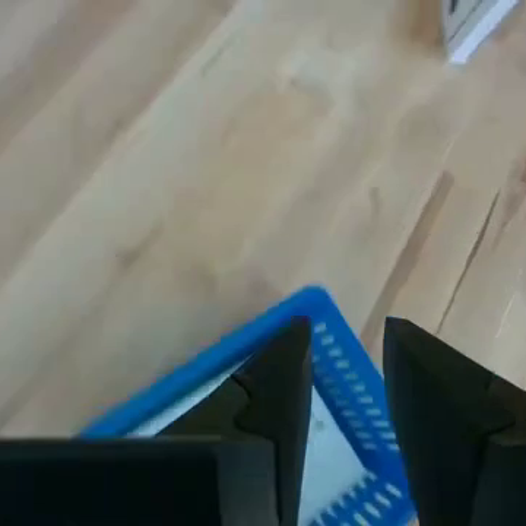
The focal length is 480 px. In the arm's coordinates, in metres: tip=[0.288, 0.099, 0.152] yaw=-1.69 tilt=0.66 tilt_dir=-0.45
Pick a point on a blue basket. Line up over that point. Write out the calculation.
Blue basket: pixel (370, 501)
Going straight down, the gripper lands at: (257, 366)
Offset right in the image ~ 0.053 m
Offset up in the image ~ -0.066 m
Image right, in the arm's axes = (cos(yaw), sin(yaw)) = (cos(-1.69), sin(-1.69)) = (-0.119, -0.993)
Image up, in the arm's axes = (-sin(yaw), cos(yaw)) = (0.993, -0.119)
Move = offset right * image right + offset up * image up = 0.053 * (-0.119, -0.993) + (-0.066) * (0.993, -0.119) = (-0.072, -0.045) m
Target = tip + move = (0.288, 0.099) + (-0.072, -0.045) = (0.216, 0.054) m
Distance to move = sqrt((-0.072)**2 + (-0.045)**2) = 0.085 m
Already lined up (within 0.02 m)? 0.085 >= 0.02, so no
